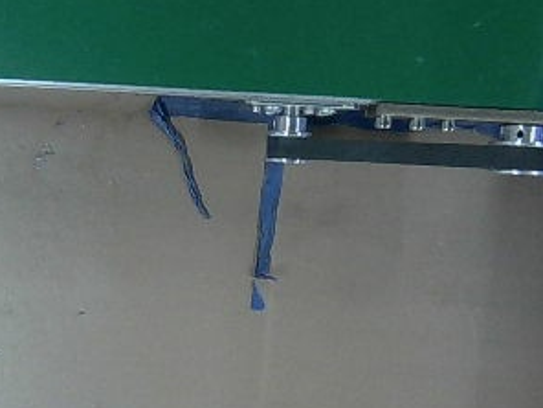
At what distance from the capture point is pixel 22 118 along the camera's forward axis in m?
0.43

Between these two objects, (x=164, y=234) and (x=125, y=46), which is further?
(x=164, y=234)

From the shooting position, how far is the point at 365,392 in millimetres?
456

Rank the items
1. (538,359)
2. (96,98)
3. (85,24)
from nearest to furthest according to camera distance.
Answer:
(85,24), (96,98), (538,359)

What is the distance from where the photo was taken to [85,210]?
43.6 centimetres

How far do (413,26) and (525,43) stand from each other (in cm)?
4.9

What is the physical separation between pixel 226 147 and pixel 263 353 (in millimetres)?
110

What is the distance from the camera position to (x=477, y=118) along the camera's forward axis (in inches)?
14.89

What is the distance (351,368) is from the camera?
45.5 centimetres

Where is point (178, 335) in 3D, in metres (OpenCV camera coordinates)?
(-0.049, 0.069, 0.444)

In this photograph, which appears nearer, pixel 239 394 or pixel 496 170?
pixel 496 170

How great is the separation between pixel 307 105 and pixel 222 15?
0.05m

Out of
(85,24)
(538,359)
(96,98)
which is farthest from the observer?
(538,359)

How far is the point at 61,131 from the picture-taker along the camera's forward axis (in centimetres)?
43.3

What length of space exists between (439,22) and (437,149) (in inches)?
2.11

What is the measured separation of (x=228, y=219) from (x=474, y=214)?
0.13 m

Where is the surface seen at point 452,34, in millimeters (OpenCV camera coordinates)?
(76, -72, 380)

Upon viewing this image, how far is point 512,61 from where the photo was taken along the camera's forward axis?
1.256 feet

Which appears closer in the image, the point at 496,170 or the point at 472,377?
the point at 496,170

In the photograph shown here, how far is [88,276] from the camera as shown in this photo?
438 mm

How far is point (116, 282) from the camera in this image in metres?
0.44

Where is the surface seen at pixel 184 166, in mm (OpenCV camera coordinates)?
(-45, -19, 440)

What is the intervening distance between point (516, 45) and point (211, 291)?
18.6cm
